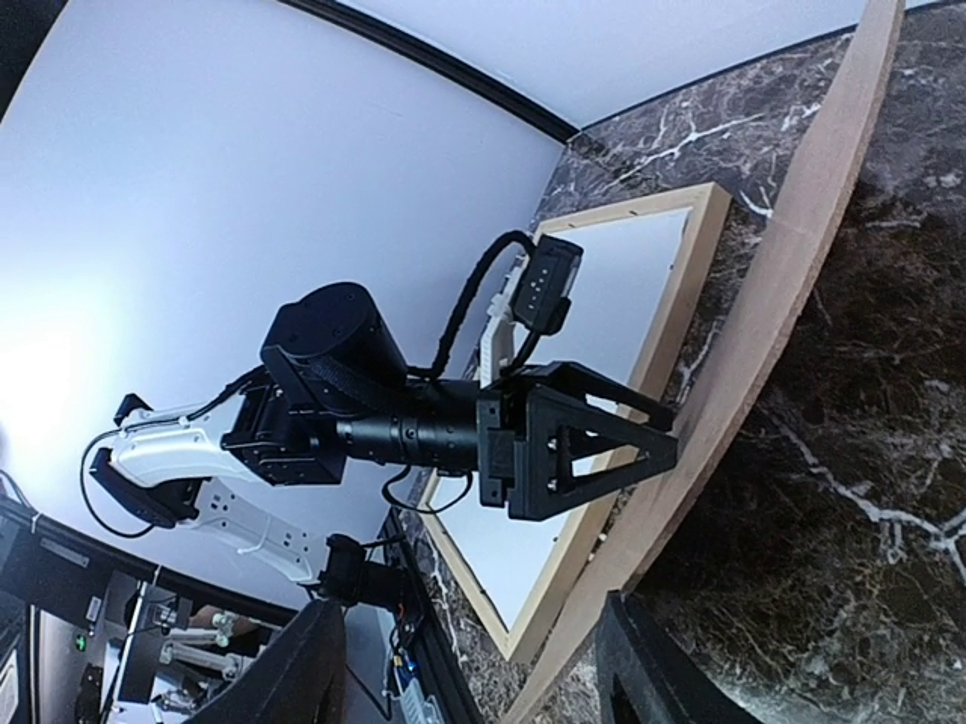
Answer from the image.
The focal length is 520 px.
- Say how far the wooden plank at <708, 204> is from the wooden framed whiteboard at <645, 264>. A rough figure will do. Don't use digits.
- nine centimetres
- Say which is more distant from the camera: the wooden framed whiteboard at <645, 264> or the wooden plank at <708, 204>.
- the wooden framed whiteboard
